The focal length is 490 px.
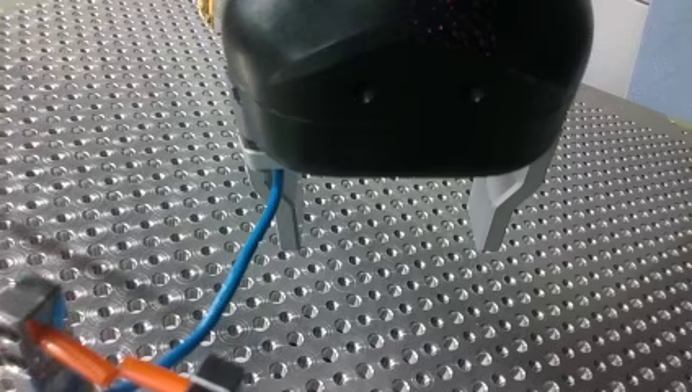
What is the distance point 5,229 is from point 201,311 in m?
0.118

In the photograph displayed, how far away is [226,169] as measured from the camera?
0.353 m

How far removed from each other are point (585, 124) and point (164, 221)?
44.9 cm

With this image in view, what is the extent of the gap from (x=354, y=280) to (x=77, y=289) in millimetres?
150

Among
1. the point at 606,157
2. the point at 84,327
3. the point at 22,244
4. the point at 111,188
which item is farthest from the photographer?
the point at 606,157

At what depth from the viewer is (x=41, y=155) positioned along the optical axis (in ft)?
1.048

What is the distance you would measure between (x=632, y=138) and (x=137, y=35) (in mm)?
520

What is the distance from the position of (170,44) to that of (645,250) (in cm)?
44.8

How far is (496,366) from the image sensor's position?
0.921 feet

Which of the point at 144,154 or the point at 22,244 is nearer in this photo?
the point at 22,244

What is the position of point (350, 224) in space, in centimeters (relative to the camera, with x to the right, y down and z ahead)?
(-0.1, 0.9, 34.1)

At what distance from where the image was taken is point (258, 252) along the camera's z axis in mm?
301

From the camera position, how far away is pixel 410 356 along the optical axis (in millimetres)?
274

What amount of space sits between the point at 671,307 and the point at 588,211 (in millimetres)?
99

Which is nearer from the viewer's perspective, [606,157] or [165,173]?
[165,173]

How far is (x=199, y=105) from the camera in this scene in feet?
1.317

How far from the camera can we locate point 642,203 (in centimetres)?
45.1

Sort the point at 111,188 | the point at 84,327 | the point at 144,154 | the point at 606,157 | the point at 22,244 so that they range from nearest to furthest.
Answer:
the point at 84,327
the point at 22,244
the point at 111,188
the point at 144,154
the point at 606,157

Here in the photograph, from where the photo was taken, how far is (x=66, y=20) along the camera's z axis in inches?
17.73

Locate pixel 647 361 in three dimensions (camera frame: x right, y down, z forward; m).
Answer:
(0.184, 0.094, 0.310)

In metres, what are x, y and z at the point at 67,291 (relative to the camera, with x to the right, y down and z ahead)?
(-0.145, 0.041, 0.254)

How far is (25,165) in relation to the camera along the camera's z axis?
0.310m
